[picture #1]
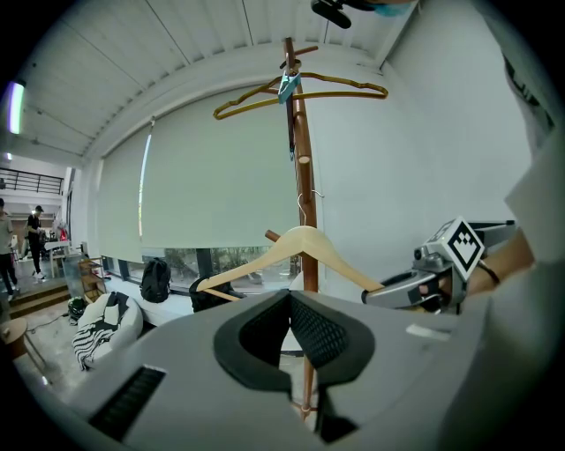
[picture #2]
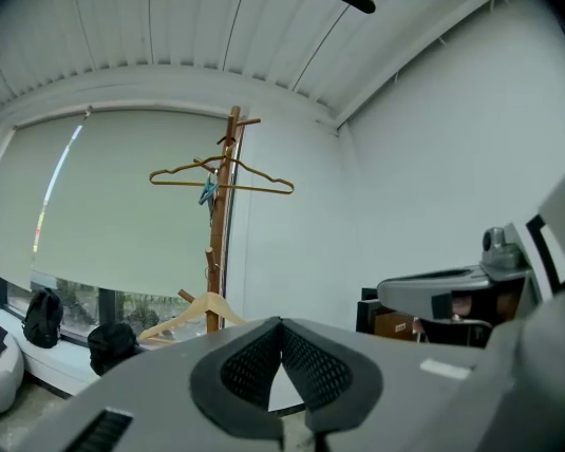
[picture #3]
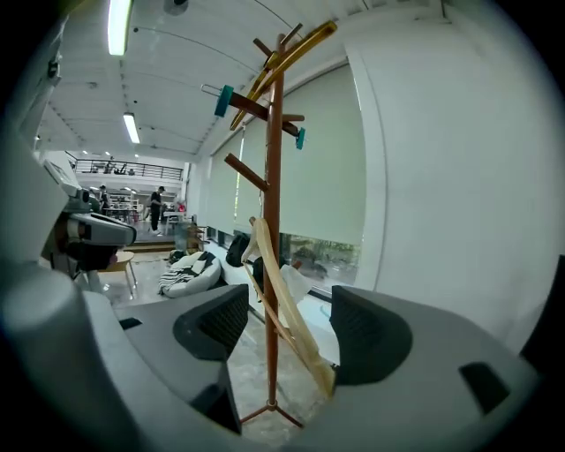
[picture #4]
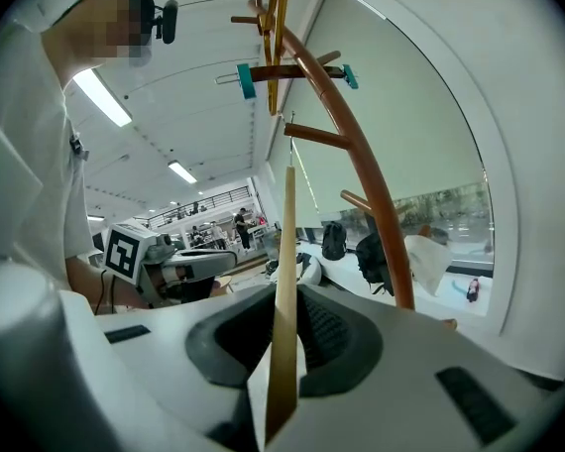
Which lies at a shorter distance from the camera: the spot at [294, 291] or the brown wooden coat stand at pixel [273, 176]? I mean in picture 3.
the brown wooden coat stand at pixel [273, 176]
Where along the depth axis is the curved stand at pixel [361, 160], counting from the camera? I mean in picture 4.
~17.6 cm
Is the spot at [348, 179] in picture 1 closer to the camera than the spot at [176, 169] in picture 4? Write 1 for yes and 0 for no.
1
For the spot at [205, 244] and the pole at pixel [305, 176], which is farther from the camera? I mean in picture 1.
the spot at [205, 244]
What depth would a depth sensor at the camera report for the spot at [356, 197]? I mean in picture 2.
~144.7 cm
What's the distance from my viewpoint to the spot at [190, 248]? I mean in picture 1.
~113.0 cm
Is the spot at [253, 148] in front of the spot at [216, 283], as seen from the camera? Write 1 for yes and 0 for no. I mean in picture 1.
0
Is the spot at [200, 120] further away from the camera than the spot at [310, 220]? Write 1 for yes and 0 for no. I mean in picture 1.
1
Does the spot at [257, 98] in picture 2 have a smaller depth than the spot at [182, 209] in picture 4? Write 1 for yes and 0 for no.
1
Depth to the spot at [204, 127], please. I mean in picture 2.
~131.1 cm
